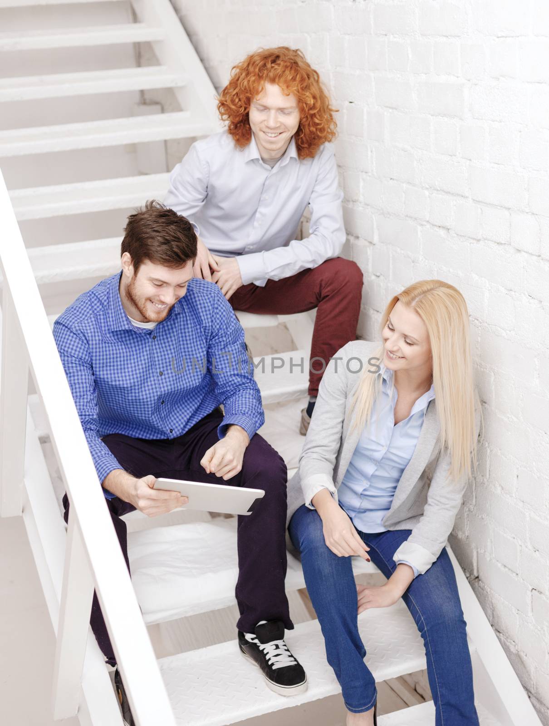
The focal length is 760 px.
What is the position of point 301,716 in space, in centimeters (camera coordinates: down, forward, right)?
(128, 274, 10)

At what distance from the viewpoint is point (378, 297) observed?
2.20 m

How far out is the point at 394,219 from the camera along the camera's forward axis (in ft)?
6.66

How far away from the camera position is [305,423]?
7.49ft

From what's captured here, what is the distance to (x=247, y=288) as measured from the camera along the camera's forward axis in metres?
2.33

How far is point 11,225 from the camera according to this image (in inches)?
54.6

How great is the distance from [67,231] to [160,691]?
10.4 feet

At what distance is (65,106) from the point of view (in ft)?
12.0

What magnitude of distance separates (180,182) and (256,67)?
40 cm

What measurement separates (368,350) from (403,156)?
0.52 metres

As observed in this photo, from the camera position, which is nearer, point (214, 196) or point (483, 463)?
point (483, 463)

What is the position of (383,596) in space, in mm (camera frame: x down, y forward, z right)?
(527, 1706, 245)

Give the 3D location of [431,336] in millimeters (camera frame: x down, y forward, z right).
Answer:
(-57, 1620, 337)

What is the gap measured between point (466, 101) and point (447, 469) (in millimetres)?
820

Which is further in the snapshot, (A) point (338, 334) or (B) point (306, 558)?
(A) point (338, 334)

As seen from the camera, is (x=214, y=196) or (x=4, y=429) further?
(x=214, y=196)

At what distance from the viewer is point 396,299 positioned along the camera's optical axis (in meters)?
1.71

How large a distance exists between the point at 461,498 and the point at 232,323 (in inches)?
27.8

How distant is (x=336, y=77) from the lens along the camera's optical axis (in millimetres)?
2195

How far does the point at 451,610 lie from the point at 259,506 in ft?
1.59

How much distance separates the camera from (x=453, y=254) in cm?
179
